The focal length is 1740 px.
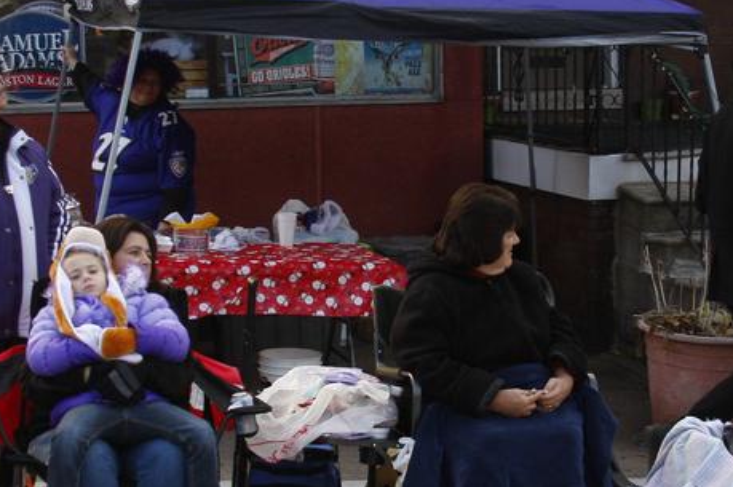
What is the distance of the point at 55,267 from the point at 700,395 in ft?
12.6

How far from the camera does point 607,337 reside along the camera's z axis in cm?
1080

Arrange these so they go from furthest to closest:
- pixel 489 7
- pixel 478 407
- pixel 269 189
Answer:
pixel 269 189 > pixel 489 7 > pixel 478 407

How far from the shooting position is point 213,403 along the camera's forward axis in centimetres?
605

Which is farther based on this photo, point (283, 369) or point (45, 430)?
point (283, 369)

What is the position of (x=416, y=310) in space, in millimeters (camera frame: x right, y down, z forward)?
(162, 220, 5720)

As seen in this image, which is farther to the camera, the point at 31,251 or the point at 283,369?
the point at 283,369

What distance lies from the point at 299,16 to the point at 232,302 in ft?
4.68

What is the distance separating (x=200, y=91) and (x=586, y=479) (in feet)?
19.0

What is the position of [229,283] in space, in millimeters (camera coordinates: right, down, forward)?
(-642, 187, 8138)

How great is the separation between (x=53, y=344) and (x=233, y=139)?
18.1 feet

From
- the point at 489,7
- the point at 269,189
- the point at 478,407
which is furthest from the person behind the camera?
the point at 269,189

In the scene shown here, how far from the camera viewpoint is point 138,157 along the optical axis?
9033 millimetres

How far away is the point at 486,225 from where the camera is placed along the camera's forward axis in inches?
224

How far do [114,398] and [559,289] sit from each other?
5878 millimetres

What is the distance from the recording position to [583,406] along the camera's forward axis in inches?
232

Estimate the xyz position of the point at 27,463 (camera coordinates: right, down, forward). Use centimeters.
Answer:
(-111, 72, 569)

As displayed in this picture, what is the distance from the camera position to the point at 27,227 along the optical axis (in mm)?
6466

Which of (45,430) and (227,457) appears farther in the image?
(227,457)

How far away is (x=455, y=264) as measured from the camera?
227 inches

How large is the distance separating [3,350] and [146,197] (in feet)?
8.97

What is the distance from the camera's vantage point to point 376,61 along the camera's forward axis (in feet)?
37.2

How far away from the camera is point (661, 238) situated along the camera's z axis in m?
10.1
